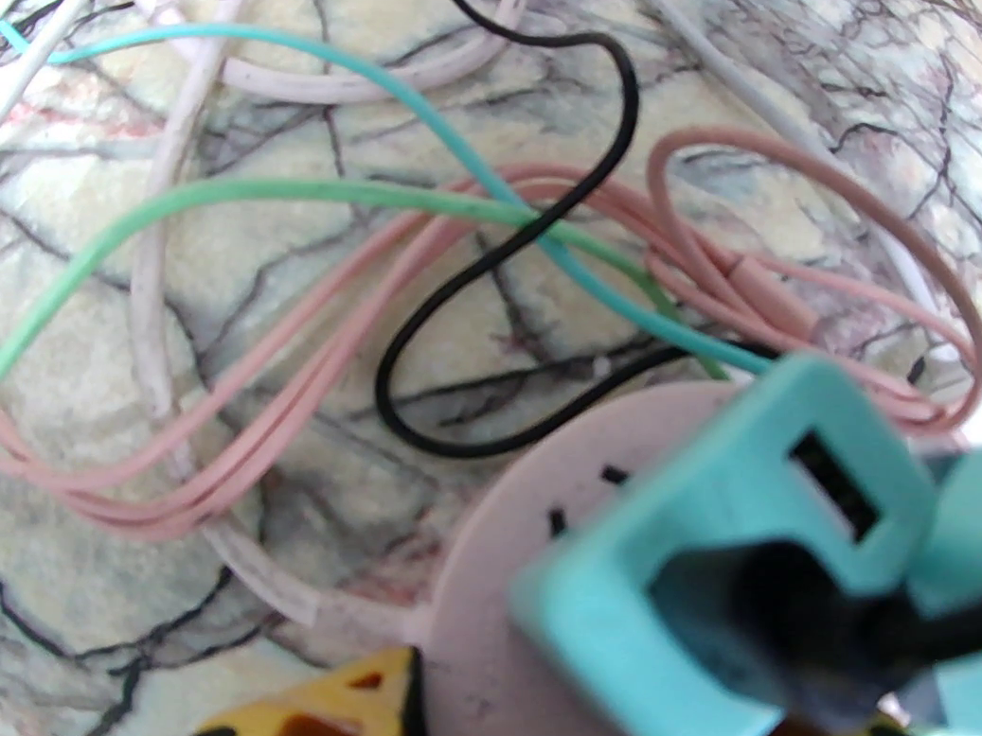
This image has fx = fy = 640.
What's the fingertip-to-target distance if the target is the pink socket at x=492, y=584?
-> 0.015 meters.
